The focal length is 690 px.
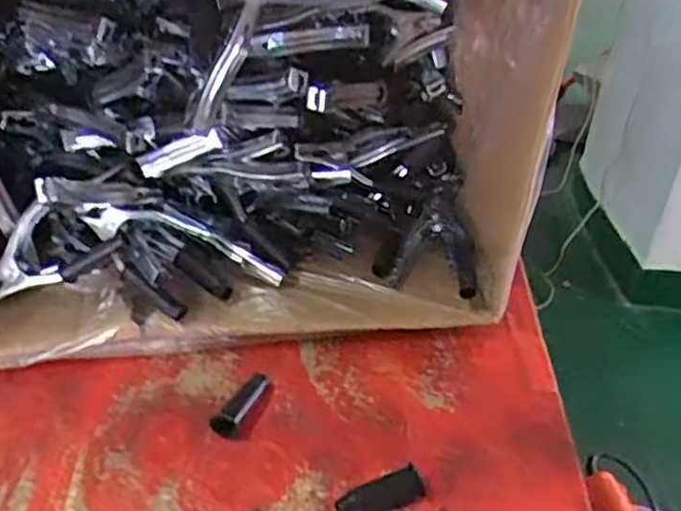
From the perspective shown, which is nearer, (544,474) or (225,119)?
(544,474)

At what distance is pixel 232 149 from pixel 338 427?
29.0 cm

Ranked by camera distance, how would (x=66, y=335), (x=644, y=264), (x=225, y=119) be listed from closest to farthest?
(x=66, y=335), (x=225, y=119), (x=644, y=264)

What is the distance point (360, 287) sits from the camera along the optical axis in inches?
25.61

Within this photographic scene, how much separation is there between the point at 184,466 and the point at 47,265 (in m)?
0.244

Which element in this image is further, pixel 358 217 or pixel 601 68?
pixel 601 68

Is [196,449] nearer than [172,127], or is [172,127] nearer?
[196,449]

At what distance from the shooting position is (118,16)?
65.7 cm

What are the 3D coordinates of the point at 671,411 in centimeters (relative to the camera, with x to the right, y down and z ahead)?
(82.7, 39.2, 174.7)

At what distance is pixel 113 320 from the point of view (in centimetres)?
59.1

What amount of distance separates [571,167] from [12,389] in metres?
1.832

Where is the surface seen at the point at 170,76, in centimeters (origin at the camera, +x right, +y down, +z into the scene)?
(-15.7, -16.5, 64.0)

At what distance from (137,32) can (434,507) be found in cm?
51.1

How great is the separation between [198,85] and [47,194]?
0.156 metres

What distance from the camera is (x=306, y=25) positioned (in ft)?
2.038

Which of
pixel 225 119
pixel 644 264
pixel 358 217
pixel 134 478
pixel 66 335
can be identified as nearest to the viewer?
pixel 134 478

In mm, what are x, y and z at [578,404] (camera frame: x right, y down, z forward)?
(642, 401, 1878)

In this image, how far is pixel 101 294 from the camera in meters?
0.620

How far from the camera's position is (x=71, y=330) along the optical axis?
59.0cm

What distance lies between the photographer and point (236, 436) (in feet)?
1.752

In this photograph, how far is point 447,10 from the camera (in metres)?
0.686

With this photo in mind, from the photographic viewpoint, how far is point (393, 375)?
59.4 cm

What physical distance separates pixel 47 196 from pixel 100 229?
0.068 metres
